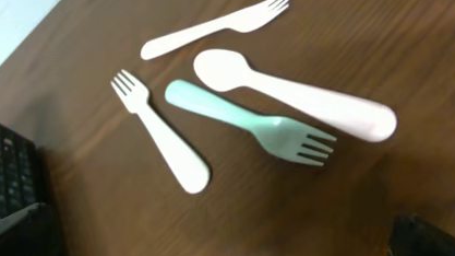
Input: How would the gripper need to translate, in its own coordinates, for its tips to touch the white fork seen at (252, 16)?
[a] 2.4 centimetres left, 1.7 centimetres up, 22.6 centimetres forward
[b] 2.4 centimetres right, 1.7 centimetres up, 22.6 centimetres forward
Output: b
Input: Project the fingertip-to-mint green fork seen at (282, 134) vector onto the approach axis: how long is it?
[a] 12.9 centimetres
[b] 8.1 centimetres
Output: a
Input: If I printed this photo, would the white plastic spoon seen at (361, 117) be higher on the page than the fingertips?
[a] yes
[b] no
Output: a
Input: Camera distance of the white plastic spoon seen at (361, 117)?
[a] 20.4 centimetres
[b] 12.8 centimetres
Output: a
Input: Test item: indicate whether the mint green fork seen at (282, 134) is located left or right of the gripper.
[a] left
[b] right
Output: b
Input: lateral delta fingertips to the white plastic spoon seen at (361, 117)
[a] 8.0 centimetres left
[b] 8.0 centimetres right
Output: b
